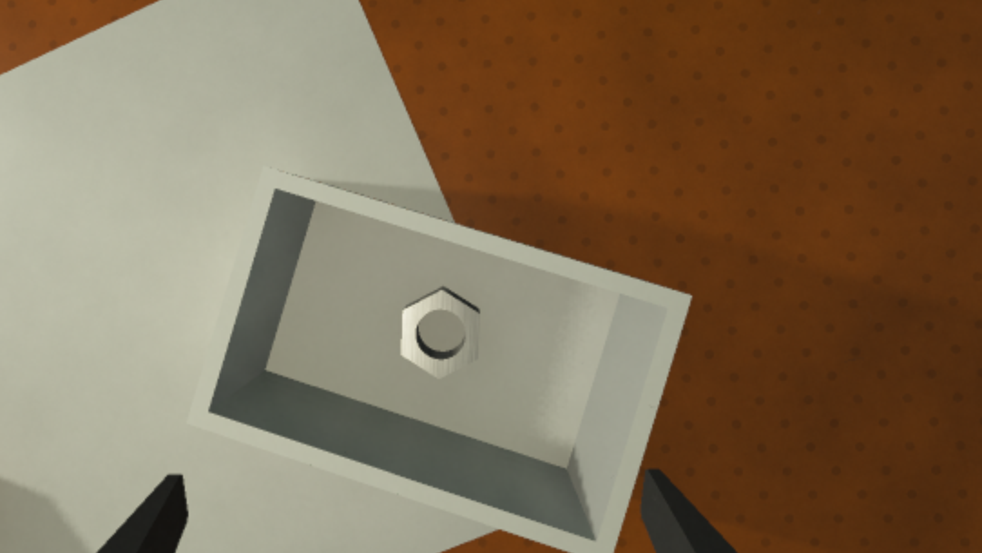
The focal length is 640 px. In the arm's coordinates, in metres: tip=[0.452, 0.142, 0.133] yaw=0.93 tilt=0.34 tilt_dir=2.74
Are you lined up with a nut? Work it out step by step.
Nut: at (424, 352)
Spot straight below the gripper: (443, 344)
Error right in the image ~ -0.009 m
Error up in the image ~ -0.002 m
Image right, in the arm's axes = (cos(yaw), sin(yaw)) = (cos(0.93), sin(0.93)) = (0.598, 0.802)
Image up, in the arm's axes = (-sin(yaw), cos(yaw)) = (-0.802, 0.598)
Move = error right * image right + error up * image up = -0.009 * (0.598, 0.802) + (-0.002) * (-0.802, 0.598) = (-0.004, -0.008) m
Goal = tip + move = (0.452, 0.142) + (-0.004, -0.008) = (0.448, 0.134) m
Length of the move = sqrt((-0.004)**2 + (-0.008)**2) = 0.009 m
Lined up (within 0.02 m)? 0.009 < 0.02, so yes
